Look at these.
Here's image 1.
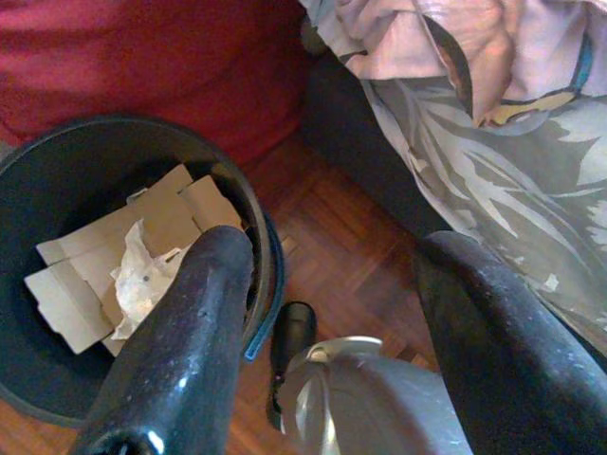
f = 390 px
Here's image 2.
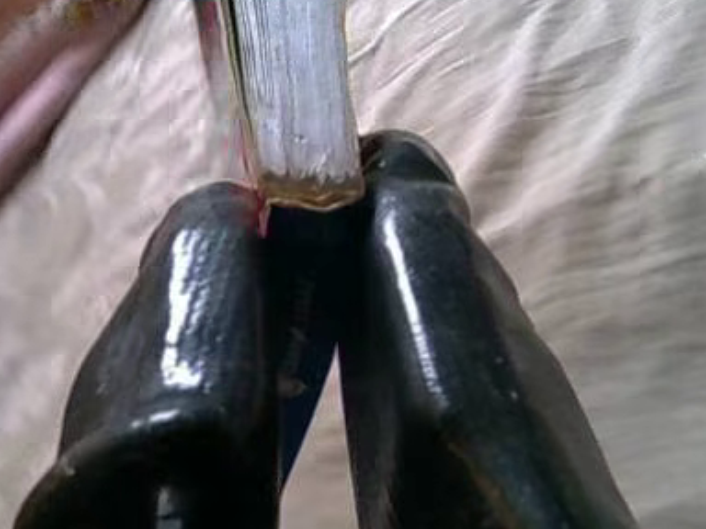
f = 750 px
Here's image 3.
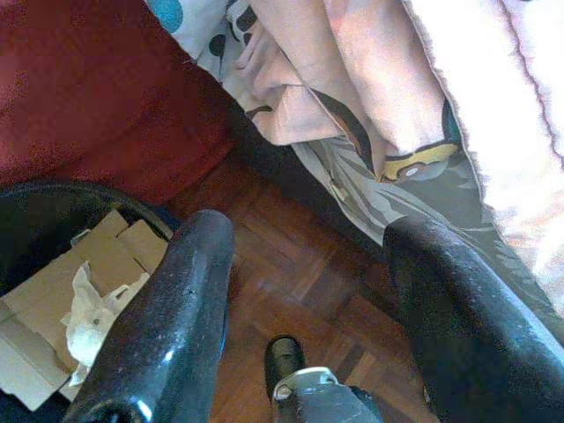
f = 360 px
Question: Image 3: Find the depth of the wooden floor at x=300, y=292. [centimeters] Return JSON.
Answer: {"answer_cm": 65.0}

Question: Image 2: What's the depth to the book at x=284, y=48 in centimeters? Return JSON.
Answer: {"answer_cm": 7.9}

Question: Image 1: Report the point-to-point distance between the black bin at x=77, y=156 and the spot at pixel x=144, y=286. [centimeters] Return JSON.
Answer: {"answer_cm": 17.5}

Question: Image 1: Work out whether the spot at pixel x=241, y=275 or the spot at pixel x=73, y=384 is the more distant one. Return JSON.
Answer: {"answer": "spot at pixel x=73, y=384"}

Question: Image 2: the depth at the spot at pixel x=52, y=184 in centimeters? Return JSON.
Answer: {"answer_cm": 81.0}

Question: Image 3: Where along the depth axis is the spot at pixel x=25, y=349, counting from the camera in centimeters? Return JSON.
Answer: {"answer_cm": 44.1}

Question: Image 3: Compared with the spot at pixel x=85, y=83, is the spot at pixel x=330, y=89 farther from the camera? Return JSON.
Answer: {"answer": false}

